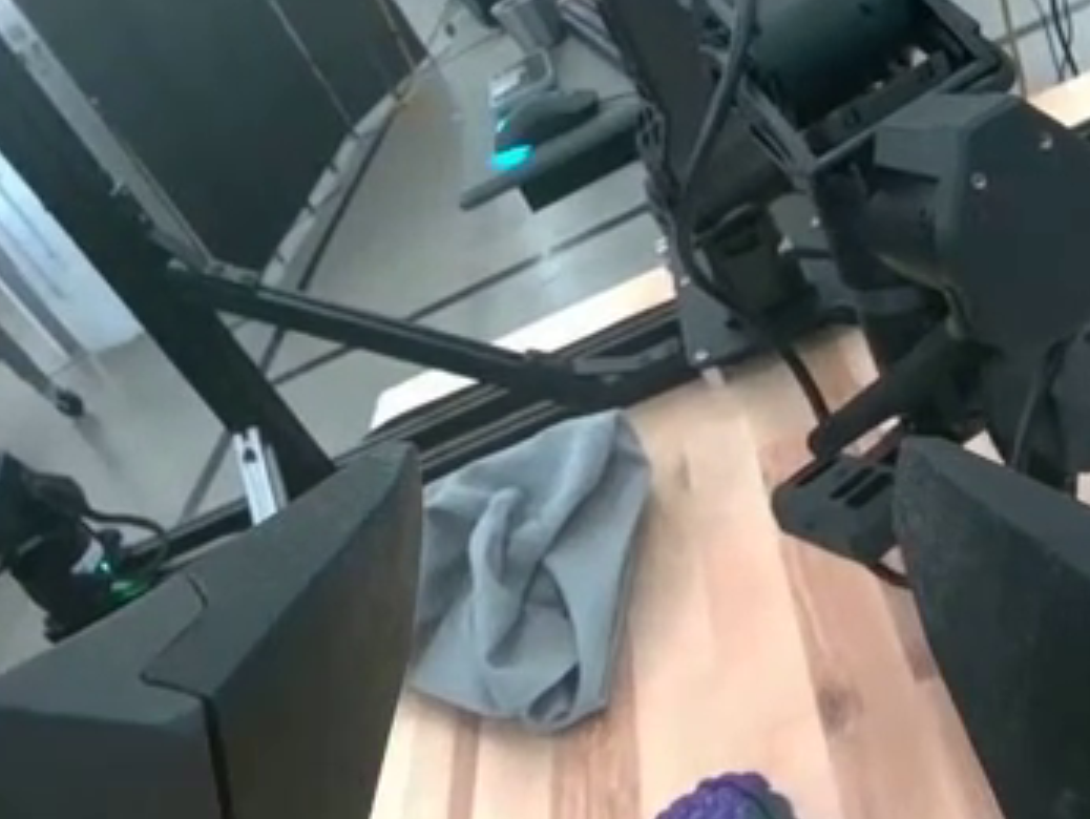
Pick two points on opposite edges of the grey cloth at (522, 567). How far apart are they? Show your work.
Actual span ≈ 16.4 cm
Endpoints: (494, 717), (548, 429)
Apparent span = √((548 − 494)² + (717 − 429)²) = 293 px
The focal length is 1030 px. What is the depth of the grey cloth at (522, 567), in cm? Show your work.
Depth = focal length × actual span / apparent span = 1030 × 16.4 / 293 = 57.7 cm
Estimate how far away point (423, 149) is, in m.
4.974
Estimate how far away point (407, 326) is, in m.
0.698
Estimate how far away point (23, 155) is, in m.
0.630
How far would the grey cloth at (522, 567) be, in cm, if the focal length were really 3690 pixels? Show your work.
Depth = focal length × actual span / apparent span = 3690 × 16.4 / 293 = 206.5 cm
